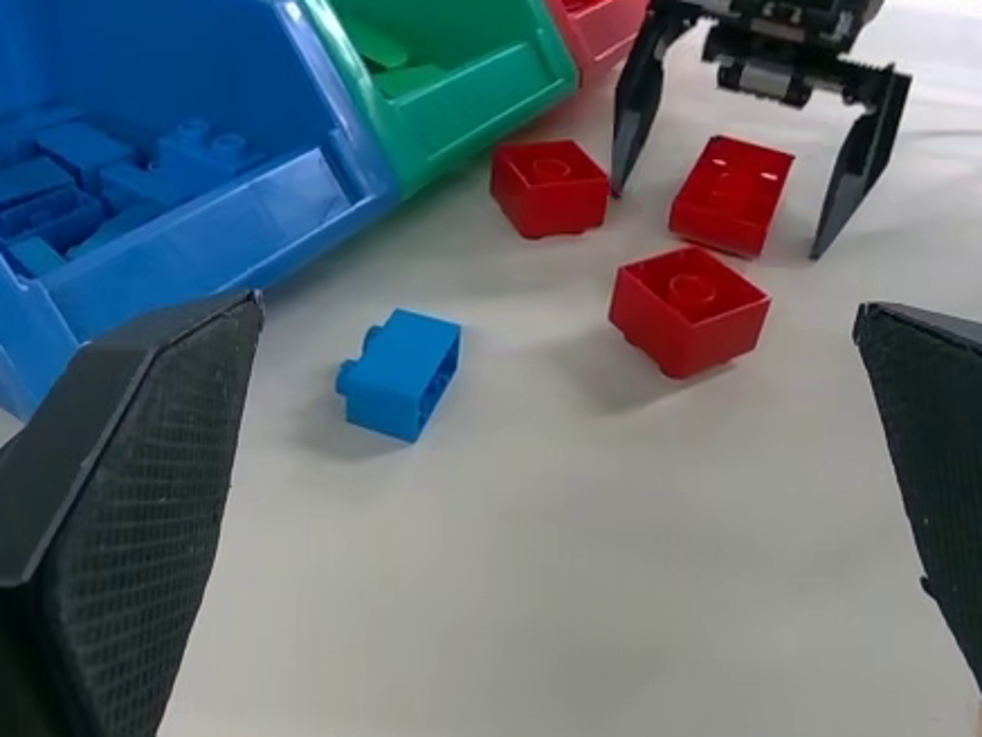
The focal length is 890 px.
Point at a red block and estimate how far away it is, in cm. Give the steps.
Location: (682, 306)
Endpoints: (624, 267), (744, 354)
Size in pixels = sqrt((744 - 624)^2 + (354 - 267)^2) = 148 px
Physical size ≈ 4.2 cm
Distance = focal length * physical size / size in pixels = 890 * 4.2 / 148 = 25.3 cm
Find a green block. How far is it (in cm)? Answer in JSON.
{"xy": [450, 93], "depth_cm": 29.2}
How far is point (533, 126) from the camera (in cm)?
36.2
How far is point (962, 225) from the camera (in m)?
0.342
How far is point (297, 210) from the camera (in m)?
0.235
